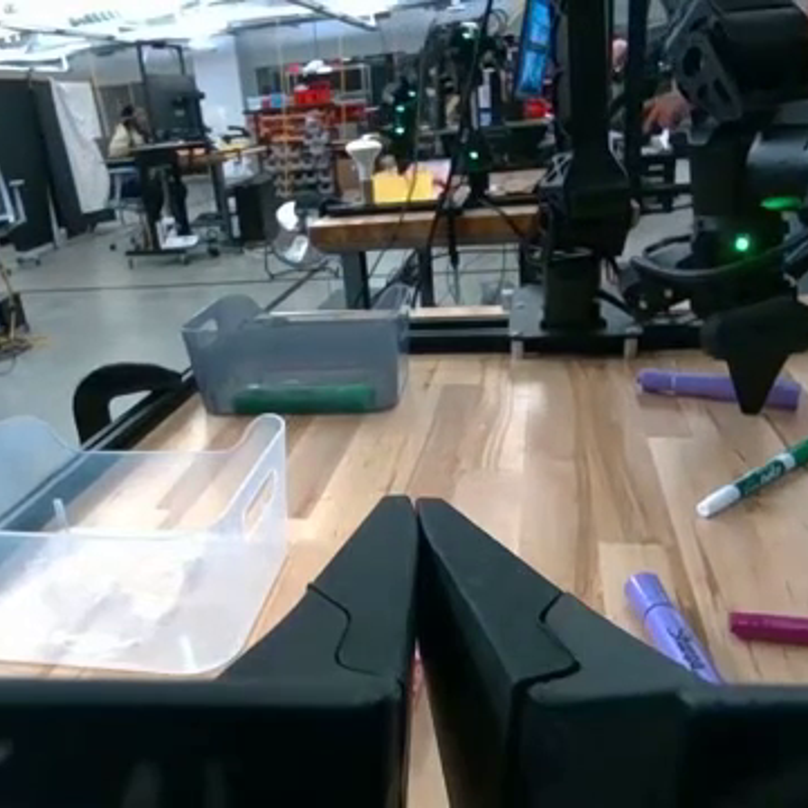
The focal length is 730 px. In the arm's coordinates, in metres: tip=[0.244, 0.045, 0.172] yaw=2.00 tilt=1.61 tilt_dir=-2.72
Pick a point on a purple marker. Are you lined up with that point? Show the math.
Purple marker: at (669, 629)
Where the gripper would land if lowered vertically: below the image
Gap right in the image ~ 0.117 m
Gap up in the image ~ 0.184 m
Image right, in the arm's axes = (cos(yaw), sin(yaw)) = (cos(2.00), sin(2.00)) = (-0.416, 0.909)
Image up, in the arm's axes = (-sin(yaw), cos(yaw)) = (-0.909, -0.416)
Move = gap right * image right + gap up * image up = 0.117 * (-0.416, 0.909) + 0.184 * (-0.909, -0.416) = (-0.216, 0.030) m
Target = tip + move = (0.244, 0.045) + (-0.216, 0.030) = (0.028, 0.075) m
Distance to move = sqrt((-0.216)**2 + 0.030**2) = 0.218 m
Lined up (within 0.02 m)? 0.218 >= 0.02, so no
